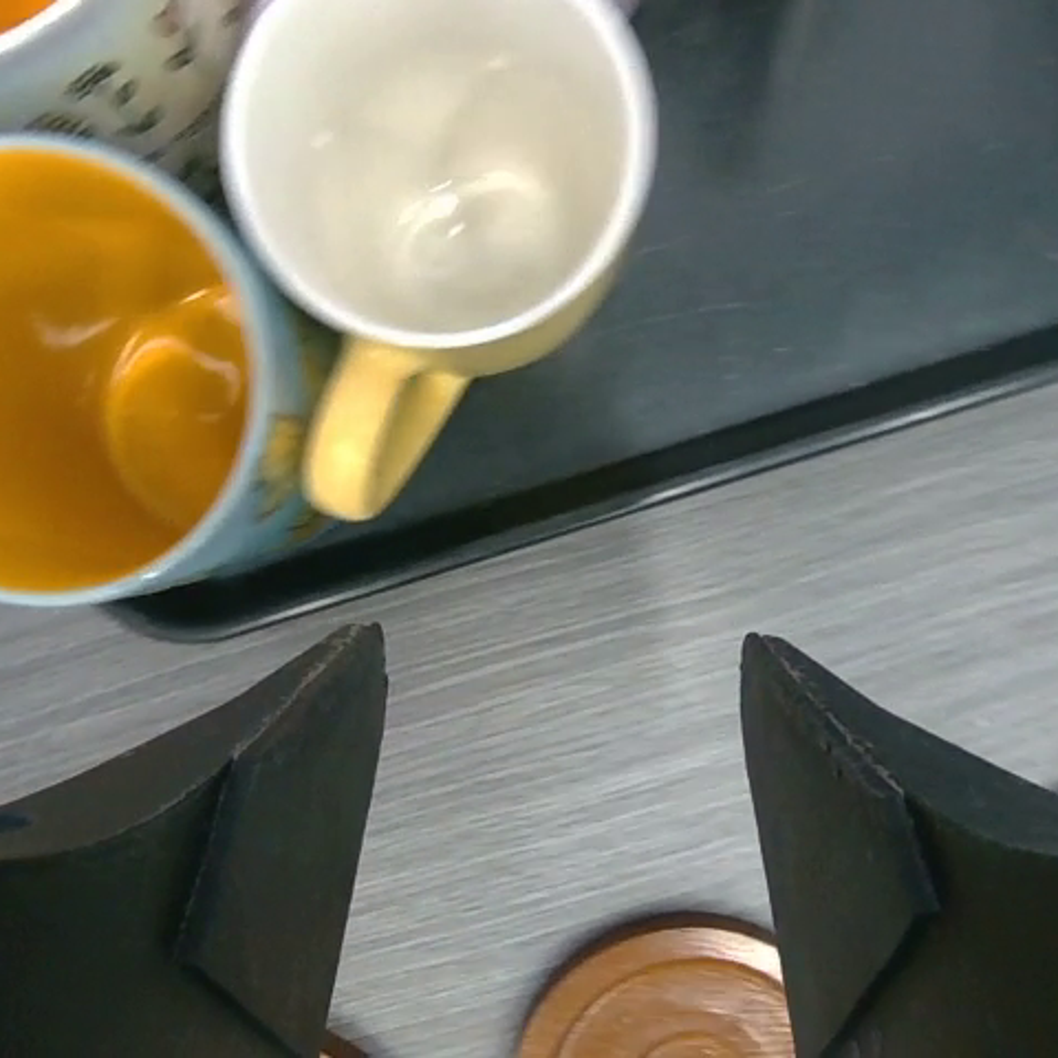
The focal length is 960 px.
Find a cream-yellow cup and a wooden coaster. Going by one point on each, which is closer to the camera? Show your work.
Cream-yellow cup: pixel (435, 120), depth ~ 20.3 cm
Wooden coaster: pixel (675, 992), depth ~ 28.6 cm
Comparison: 20.3 < 28.6
Closer to the camera: cream-yellow cup
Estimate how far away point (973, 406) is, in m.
0.261
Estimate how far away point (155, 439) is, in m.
0.278
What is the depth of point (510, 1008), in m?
0.295
